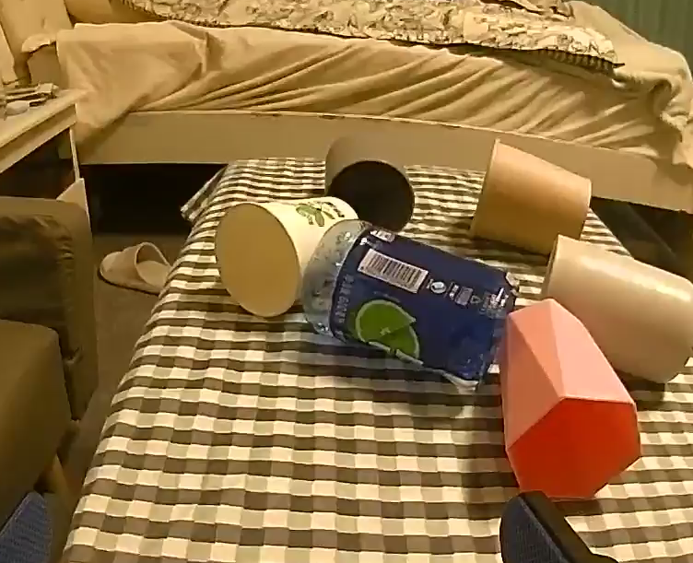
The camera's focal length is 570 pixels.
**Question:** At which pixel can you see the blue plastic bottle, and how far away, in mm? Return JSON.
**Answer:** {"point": [416, 304], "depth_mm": 289}

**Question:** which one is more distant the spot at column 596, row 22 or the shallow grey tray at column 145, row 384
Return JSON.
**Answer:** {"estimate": null}

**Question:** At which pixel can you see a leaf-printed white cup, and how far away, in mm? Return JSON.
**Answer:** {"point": [277, 258], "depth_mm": 330}

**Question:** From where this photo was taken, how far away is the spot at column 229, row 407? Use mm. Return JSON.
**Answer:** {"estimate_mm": 282}

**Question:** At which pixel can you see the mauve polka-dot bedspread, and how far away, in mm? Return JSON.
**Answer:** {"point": null, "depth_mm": null}

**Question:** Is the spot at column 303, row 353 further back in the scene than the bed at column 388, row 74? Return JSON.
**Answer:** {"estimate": false}

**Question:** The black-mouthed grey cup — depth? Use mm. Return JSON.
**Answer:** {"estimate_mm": 438}

